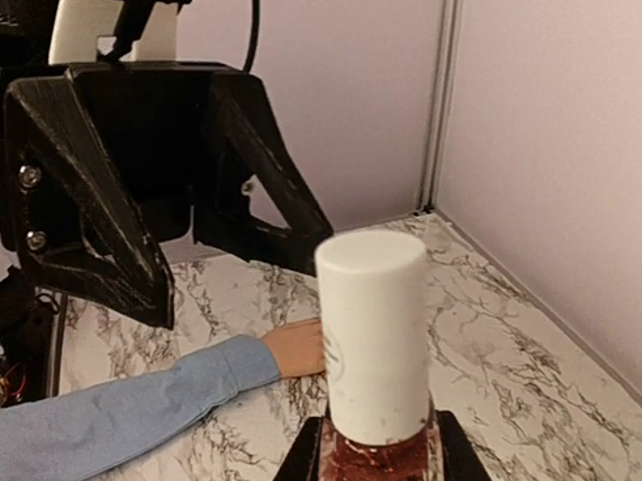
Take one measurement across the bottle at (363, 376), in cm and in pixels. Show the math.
True size ≈ 1.5 cm
Edge pixels: (327, 377), (428, 376)
Size in pixels = √((428 - 327)² + (377 - 376)²) = 101 px
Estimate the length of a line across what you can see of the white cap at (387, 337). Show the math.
True size ≈ 1.4 cm
Edge pixels: (325, 339), (426, 336)
Size in pixels = √((426 - 325)² + (339 - 336)²) = 101 px
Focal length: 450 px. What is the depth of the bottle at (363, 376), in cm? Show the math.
Depth = focal length · true size / size in pixels = 450 · 1.5 / 101 = 6.7 cm
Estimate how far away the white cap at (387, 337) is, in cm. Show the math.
Depth = focal length · true size / size in pixels = 450 · 1.4 / 101 = 6.2 cm
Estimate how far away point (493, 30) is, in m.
0.717
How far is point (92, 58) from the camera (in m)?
0.132
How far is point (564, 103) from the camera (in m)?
0.613
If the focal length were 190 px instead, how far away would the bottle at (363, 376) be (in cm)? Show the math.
Depth = focal length · true size / size in pixels = 190 · 1.5 / 101 = 2.8 cm
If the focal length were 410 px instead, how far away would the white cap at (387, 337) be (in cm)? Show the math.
Depth = focal length · true size / size in pixels = 410 · 1.4 / 101 = 5.7 cm
